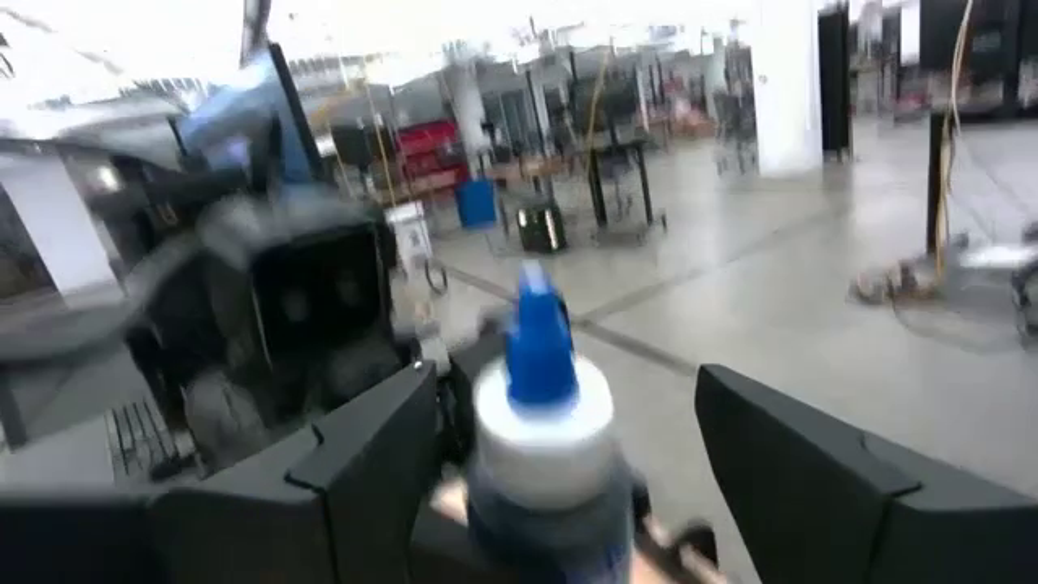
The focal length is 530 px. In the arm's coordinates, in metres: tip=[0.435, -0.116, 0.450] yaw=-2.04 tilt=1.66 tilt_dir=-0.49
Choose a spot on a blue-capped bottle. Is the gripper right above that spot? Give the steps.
Blue-capped bottle: pixel (549, 477)
Going straight down, the gripper lands at: (569, 384)
Offset right in the picture: about -0.008 m
Offset up in the picture: about -0.009 m
Picture right, in the arm's axes = (cos(yaw), sin(yaw)) = (cos(-2.04), sin(-2.04)) = (-0.452, -0.892)
Picture up, in the arm's axes = (-sin(yaw), cos(yaw)) = (0.892, -0.452)
Move = offset right * picture right + offset up * picture up = -0.008 * (-0.452, -0.892) + (-0.009) * (0.892, -0.452) = (-0.004, 0.011) m
New position = tip + move = (0.435, -0.116) + (-0.004, 0.011) = (0.431, -0.105) m
Distance to move = sqrt((-0.004)^2 + 0.011^2) = 0.012 m
Lined up (within 0.02 m)? 0.012 < 0.02, so yes
